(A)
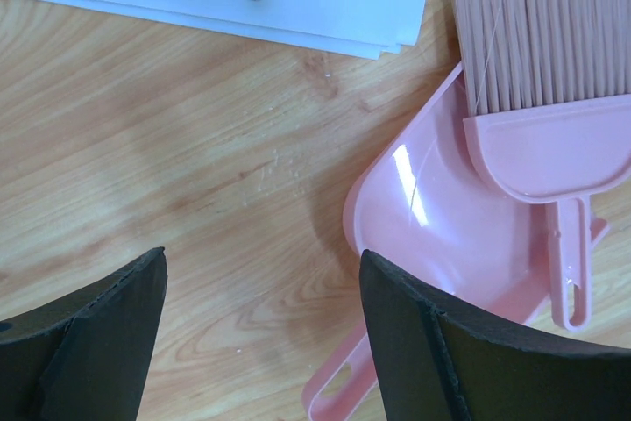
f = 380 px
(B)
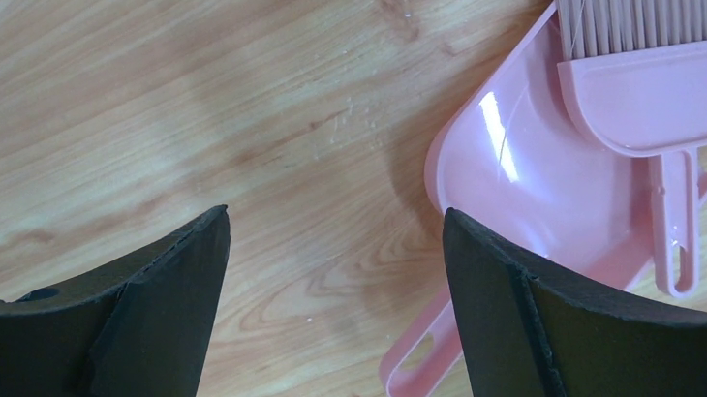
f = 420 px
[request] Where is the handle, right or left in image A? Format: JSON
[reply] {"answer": "right"}
